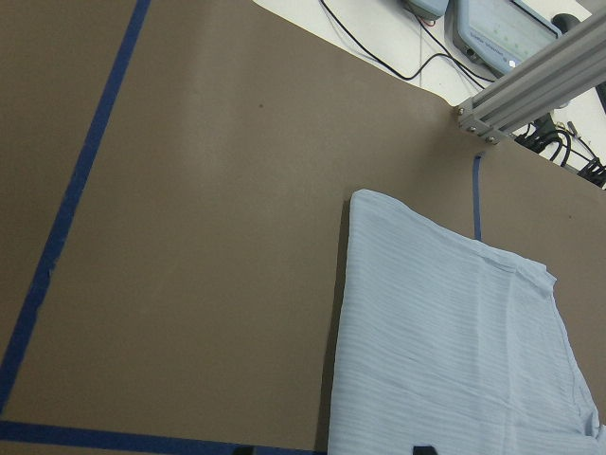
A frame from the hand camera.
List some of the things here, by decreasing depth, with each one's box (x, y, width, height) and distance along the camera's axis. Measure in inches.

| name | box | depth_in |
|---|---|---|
| white electronic device | [447, 0, 114, 76] | 32.5 |
| light blue cloth | [329, 190, 277, 265] | 16.8 |

